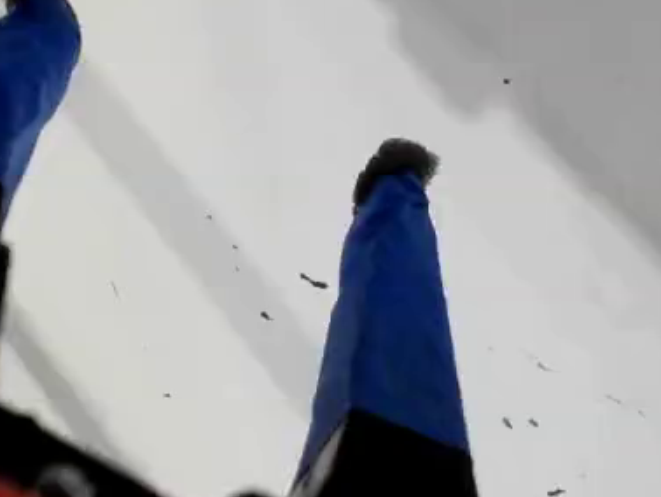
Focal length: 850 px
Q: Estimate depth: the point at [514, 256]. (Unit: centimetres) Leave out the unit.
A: 22.0
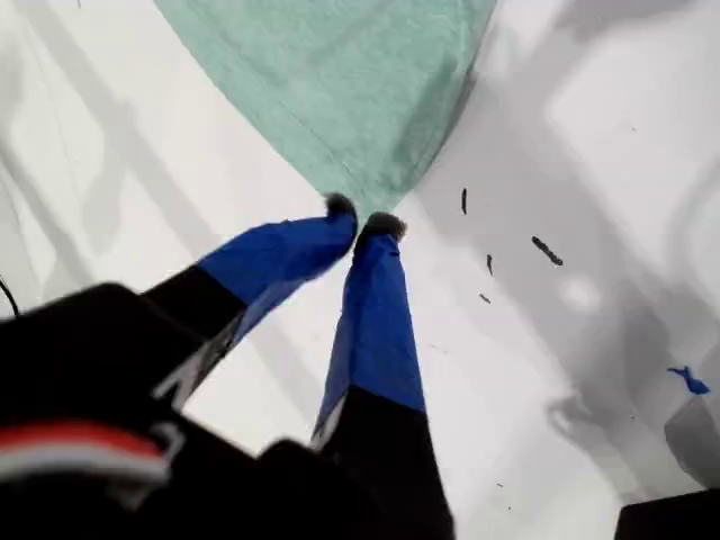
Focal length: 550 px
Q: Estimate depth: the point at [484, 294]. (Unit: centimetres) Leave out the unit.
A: 23.1
